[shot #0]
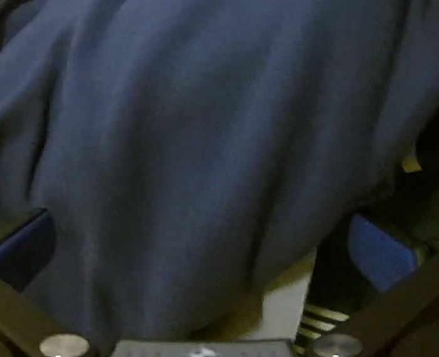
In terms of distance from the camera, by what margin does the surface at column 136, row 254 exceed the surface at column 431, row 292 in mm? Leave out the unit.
90

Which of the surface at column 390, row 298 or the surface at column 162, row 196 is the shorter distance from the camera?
surface at column 390, row 298

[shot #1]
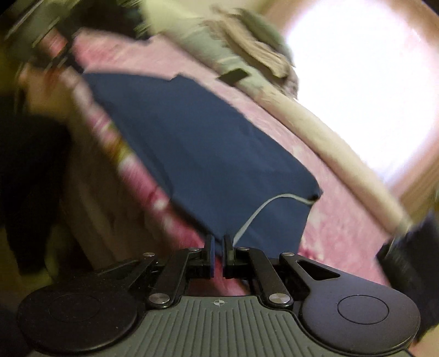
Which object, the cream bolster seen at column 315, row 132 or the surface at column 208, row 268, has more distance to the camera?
cream bolster seen at column 315, row 132

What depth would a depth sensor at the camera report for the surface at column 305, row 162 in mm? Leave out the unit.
571

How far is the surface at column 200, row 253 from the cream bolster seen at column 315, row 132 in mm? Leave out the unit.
784

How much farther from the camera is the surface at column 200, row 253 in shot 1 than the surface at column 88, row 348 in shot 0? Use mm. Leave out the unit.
30

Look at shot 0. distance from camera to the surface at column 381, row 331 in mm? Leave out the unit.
69

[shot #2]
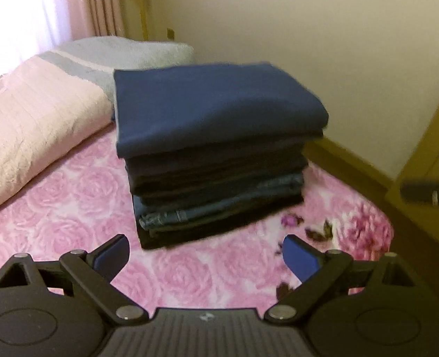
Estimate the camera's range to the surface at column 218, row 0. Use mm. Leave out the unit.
1276

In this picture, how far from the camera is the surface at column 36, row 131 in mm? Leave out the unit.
572

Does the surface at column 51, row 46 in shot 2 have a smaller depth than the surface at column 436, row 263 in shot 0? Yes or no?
No

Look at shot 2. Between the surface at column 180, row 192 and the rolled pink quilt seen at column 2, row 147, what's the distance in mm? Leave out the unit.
569

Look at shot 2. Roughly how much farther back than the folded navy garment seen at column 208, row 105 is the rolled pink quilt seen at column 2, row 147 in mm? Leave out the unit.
171

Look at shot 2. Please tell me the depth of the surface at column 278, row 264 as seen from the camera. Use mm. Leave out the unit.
472

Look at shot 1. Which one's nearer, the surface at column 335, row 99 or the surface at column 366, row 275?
surface at column 366, row 275

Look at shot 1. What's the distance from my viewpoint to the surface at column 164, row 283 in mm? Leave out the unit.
64

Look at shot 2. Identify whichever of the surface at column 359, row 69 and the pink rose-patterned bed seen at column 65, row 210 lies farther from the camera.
surface at column 359, row 69

